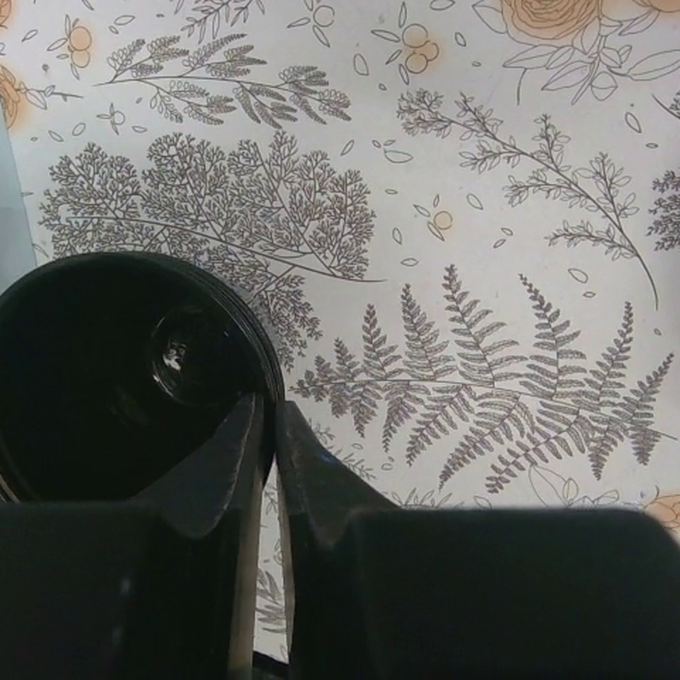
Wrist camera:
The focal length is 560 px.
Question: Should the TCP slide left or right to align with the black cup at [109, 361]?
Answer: Left.

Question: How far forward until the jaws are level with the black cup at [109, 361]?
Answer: 4.7 centimetres.

